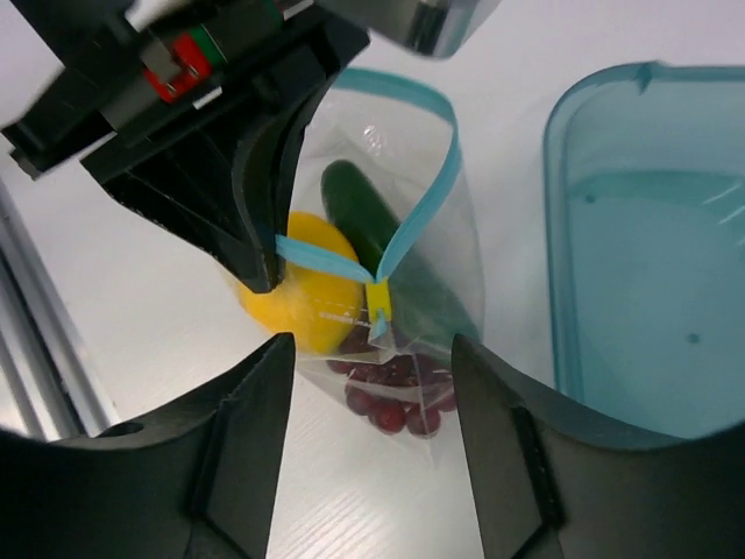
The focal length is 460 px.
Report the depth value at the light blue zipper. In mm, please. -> 190 millimeters
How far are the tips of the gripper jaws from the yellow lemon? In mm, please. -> 81 millimeters
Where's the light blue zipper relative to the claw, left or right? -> Left
